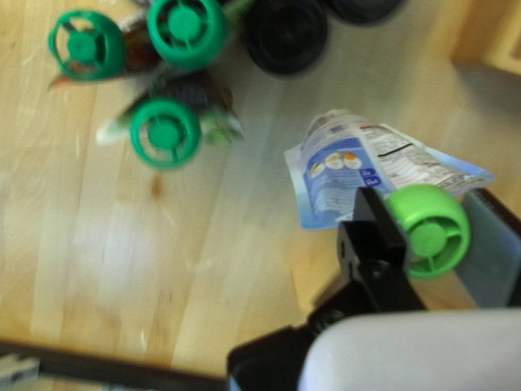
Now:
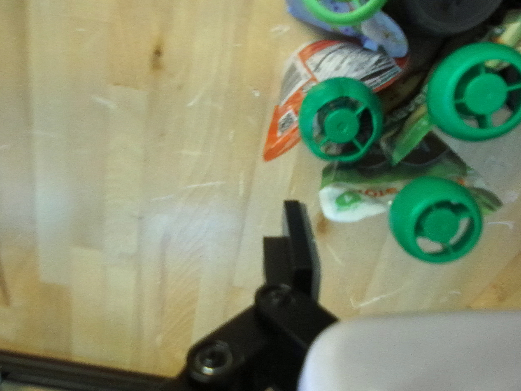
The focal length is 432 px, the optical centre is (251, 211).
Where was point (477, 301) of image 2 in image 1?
[294, 264]
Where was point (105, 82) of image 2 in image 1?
out of view
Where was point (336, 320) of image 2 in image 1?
on the gripper
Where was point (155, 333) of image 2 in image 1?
out of view
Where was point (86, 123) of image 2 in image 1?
out of view
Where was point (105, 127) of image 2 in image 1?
out of view
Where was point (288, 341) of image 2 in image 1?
on the gripper
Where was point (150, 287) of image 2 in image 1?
out of view
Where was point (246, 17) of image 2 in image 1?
out of view
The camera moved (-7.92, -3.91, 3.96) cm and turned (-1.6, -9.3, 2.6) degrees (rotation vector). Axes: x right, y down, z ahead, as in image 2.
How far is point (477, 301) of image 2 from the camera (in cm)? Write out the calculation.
Match in image 1: (294, 264)
Lens distortion: small
Corrected for the turn = (294, 264) rotated by (1.6, 9.3, -2.6) degrees = (369, 250)
Parallax in x = 369 - 477 = -108 px
Pixels from centre = 369 - 251 = 118 px
Depth = (focal length * move right - pixels from centre * move ahead) / parallax = (432 * (-7.92) - 118 * 3.96) / (-108) = (-3421.44 - 467.28) / (-108) = -3888.72 / (-108) = 36.0 cm
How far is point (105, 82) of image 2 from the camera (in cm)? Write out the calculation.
Match in image 1: out of view, so can't triangulate
Depth ≈ 30.7 cm
